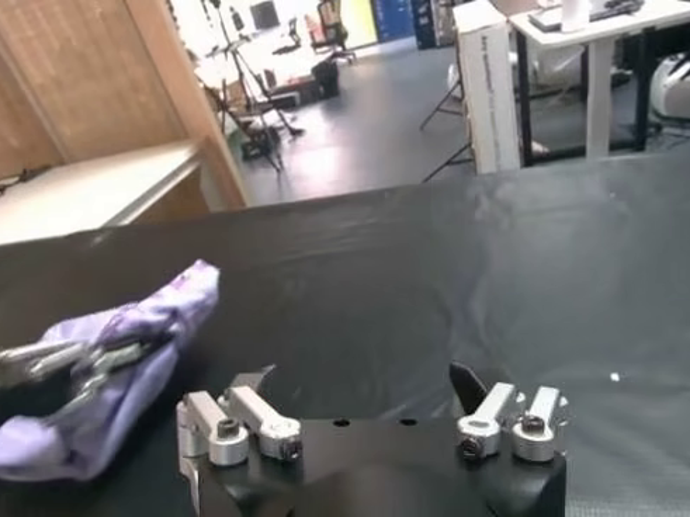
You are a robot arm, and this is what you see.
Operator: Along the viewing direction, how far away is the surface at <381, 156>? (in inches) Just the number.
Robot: 126.5
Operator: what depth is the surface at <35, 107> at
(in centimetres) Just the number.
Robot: 162.7
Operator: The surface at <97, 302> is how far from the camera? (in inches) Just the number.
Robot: 25.0
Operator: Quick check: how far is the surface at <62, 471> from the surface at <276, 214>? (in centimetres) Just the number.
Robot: 46.2
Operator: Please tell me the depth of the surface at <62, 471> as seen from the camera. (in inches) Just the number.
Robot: 13.2
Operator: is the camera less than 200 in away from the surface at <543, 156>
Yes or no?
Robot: yes
